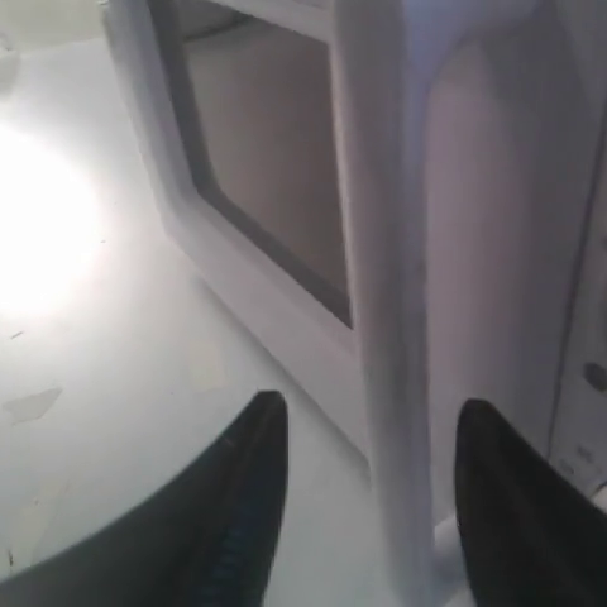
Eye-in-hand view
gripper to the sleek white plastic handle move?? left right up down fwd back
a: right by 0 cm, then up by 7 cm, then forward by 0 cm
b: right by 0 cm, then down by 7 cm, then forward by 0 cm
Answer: a
